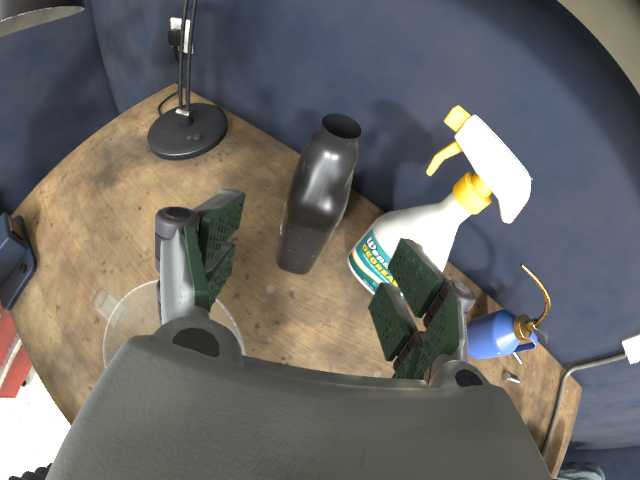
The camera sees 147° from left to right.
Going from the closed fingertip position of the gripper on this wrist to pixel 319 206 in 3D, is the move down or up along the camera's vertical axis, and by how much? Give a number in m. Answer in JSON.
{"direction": "up", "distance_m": 0.041}

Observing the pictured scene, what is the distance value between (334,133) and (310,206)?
0.347ft

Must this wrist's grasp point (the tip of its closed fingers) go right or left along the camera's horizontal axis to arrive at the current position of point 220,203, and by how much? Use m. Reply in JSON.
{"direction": "left", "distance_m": 0.037}

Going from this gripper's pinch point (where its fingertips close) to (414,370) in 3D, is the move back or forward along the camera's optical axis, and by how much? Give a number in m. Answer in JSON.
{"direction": "back", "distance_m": 0.045}

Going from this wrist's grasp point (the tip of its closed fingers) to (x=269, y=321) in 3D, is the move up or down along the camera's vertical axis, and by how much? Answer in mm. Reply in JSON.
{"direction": "down", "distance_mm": 93}

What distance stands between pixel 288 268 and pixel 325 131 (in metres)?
0.194

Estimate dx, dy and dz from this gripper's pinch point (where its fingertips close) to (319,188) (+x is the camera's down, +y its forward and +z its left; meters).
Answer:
(-0.056, 0.076, -0.003)

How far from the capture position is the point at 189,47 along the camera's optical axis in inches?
11.07

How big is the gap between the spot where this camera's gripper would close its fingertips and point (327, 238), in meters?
0.123

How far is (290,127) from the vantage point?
0.422 m

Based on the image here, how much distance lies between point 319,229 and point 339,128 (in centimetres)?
9.7

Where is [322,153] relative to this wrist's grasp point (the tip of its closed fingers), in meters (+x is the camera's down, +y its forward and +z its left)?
(-0.085, 0.069, -0.006)

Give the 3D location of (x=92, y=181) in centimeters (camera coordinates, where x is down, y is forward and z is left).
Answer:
(-11.1, 32.4, 43.0)

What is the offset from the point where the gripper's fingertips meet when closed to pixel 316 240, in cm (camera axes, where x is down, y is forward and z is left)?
(-1.3, 11.9, 0.0)

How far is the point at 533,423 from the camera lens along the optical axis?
0.299m

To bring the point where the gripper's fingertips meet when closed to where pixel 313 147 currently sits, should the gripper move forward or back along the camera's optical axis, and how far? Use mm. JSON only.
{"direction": "forward", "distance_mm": 72}

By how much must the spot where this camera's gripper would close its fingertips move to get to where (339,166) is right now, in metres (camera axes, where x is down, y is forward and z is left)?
(-0.074, 0.072, -0.020)

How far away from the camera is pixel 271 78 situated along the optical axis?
1.173 ft

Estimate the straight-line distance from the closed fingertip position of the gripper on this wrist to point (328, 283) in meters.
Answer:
0.230

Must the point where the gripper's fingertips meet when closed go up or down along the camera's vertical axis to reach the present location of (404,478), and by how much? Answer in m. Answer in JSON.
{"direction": "down", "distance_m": 0.018}
